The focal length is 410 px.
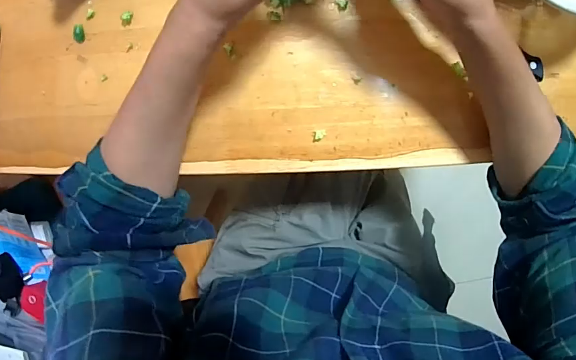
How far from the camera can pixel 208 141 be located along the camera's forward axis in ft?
1.12

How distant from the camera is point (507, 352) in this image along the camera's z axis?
27.7 cm

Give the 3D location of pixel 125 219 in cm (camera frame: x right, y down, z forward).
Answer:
(-11.9, 3.2, 28.6)

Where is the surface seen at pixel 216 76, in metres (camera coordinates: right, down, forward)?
(-0.060, -0.085, 0.331)

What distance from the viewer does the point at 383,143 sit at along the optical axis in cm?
34.4

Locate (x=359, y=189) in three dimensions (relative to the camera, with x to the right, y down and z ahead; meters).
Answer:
(0.091, 0.013, 0.526)

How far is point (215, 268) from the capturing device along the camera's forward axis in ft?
1.74

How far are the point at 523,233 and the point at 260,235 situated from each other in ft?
1.01

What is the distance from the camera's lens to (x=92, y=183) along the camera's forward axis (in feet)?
0.90

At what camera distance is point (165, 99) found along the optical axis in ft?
0.83

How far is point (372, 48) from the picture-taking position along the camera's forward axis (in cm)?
33.0

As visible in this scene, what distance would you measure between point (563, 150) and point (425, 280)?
0.982ft

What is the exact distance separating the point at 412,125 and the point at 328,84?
0.264 feet

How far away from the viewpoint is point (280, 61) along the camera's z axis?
1.086 ft

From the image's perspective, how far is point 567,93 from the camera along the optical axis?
1.108 ft

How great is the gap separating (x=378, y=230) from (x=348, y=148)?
0.22 metres
